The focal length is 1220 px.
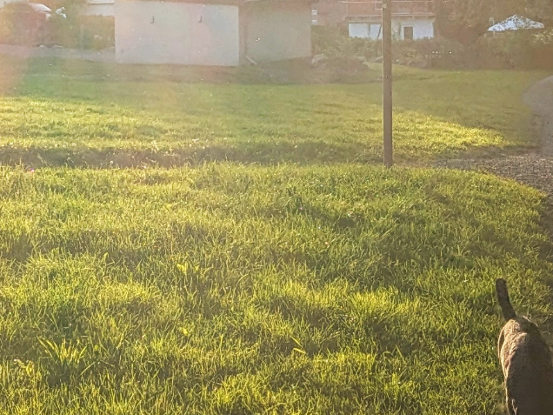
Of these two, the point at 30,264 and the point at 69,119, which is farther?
the point at 69,119

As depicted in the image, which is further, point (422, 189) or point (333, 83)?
point (333, 83)

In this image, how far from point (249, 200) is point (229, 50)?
99.4 ft

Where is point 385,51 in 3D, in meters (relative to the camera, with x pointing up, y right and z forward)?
(2.17, 1.53, 16.93)

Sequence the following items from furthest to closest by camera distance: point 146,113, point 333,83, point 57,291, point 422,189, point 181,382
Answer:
point 333,83, point 146,113, point 422,189, point 57,291, point 181,382

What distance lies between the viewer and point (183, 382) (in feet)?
22.6

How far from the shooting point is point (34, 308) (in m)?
8.24

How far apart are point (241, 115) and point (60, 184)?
13.1m

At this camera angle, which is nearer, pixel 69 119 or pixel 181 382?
pixel 181 382

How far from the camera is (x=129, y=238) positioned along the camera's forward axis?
10603mm

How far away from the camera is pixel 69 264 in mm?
9578

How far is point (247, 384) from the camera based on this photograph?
684cm

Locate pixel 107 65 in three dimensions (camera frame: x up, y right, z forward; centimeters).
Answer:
(491, -584, 4245)

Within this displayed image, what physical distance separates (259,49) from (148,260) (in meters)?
35.3

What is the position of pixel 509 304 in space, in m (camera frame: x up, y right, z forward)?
(-0.54, 1.29, 6.74)

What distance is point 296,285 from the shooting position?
908 cm

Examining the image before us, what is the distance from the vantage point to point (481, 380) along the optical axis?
708 cm

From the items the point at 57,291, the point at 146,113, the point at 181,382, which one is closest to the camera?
the point at 181,382

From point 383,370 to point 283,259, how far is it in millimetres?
2974

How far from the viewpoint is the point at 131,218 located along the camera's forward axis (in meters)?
11.6

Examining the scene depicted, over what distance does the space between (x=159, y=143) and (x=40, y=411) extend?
45.8ft

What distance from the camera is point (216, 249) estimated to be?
33.9 feet

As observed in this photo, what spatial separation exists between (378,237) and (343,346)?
3.53 metres
